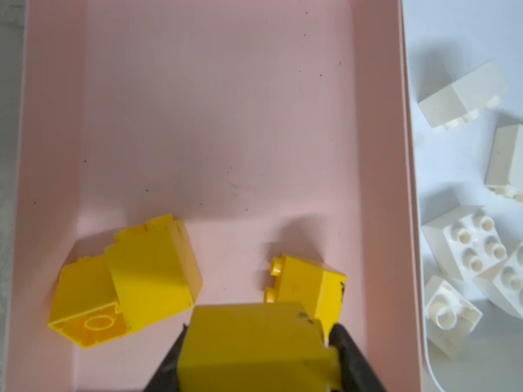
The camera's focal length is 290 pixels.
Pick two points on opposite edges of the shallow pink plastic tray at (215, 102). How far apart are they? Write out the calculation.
True size ≈ 18.6 cm
Opposite edges: (18, 180), (410, 180)
Apparent size = 410 - 18 = 392 px
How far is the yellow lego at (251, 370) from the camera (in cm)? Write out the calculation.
True size ≈ 4.1 cm
Opposite edges: (176, 370), (339, 370)
Apparent size = 339 - 176 = 163 px
Distance from the camera = focal length × true size / apparent size = 290 × 4.1 / 163 = 7.3 cm
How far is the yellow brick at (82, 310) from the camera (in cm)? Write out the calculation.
True size ≈ 4.1 cm
Opposite edges: (67, 265), (95, 345)
Apparent size = √((95 - 67)² + (345 - 265)²) = 85 px
Distance from the camera = focal length × true size / apparent size = 290 × 4.1 / 85 = 14.0 cm
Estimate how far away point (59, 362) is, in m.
0.149
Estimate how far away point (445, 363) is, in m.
0.166
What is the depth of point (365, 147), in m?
0.182
